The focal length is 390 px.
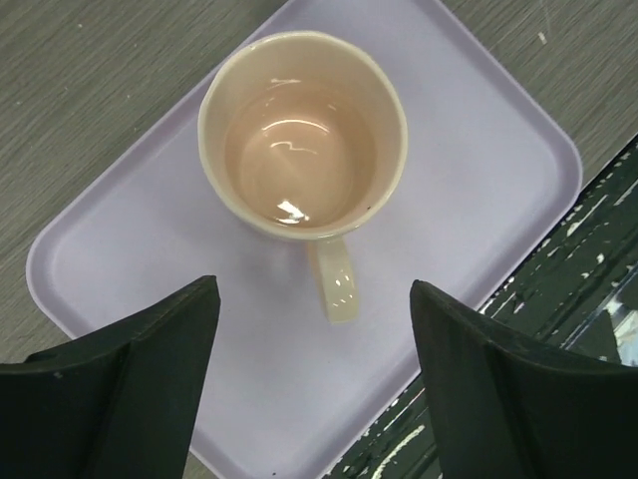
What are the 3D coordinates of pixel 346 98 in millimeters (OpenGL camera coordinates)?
(13, 70, -190)

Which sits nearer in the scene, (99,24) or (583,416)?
(583,416)

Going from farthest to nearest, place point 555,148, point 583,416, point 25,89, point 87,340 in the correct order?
1. point 555,148
2. point 25,89
3. point 87,340
4. point 583,416

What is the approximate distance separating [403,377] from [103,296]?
0.635ft

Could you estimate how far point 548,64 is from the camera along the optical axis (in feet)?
0.883

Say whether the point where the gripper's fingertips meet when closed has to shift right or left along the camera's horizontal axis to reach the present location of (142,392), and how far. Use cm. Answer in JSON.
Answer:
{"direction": "left", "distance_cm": 3.7}

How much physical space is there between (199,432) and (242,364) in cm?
4.9

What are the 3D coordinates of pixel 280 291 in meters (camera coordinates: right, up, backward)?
(-0.024, -0.032, -0.246)

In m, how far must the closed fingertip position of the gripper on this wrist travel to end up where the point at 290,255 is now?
0.100

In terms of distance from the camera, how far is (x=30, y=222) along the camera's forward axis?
23.6cm

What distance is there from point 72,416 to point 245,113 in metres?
0.170

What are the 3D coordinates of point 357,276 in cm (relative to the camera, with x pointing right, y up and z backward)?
(2.4, -2.3, -25.1)

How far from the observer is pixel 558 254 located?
265 mm

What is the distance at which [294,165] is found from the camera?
0.804ft

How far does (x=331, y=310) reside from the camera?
0.174 metres

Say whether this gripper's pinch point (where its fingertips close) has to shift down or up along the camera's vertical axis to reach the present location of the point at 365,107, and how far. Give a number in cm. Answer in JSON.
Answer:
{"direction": "up", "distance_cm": 8.0}

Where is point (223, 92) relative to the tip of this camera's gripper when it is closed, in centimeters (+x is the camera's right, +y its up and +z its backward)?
(-3.9, 8.1, -1.7)

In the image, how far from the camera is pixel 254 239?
0.246 meters

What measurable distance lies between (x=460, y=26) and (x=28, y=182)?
0.290 metres

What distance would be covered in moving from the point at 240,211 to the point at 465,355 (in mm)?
102

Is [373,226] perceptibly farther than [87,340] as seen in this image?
Yes

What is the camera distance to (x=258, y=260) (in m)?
0.246

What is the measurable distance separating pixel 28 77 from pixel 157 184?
0.103m

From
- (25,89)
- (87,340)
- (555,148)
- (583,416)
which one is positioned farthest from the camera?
(555,148)

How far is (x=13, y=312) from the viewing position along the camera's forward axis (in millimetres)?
233

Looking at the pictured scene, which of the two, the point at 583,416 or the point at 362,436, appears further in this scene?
the point at 362,436

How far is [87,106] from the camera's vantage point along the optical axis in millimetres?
241
